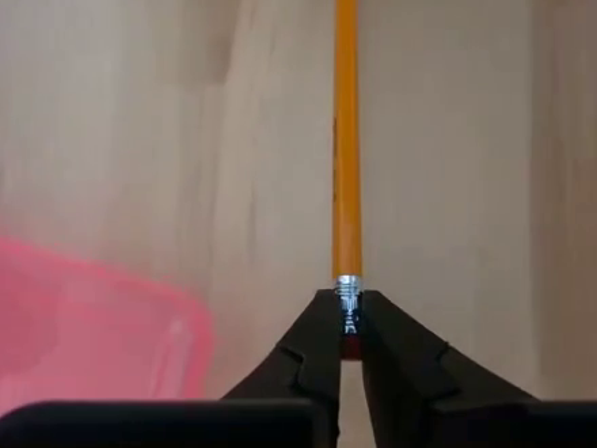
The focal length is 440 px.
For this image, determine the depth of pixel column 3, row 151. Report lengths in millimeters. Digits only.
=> 172
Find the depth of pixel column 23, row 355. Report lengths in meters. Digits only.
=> 0.160
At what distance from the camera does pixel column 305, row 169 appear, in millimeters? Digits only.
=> 159
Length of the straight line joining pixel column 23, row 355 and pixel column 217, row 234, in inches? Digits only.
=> 3.3
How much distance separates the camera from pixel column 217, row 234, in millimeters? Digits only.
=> 159
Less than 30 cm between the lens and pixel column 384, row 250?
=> Yes
